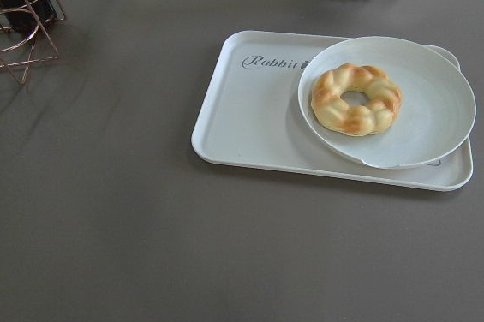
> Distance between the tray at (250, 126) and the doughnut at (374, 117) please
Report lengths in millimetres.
142mm
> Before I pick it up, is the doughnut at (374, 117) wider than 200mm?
no
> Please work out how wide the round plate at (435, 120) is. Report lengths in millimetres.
197mm
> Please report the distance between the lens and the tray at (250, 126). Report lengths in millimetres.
472mm
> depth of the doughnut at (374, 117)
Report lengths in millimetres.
435mm
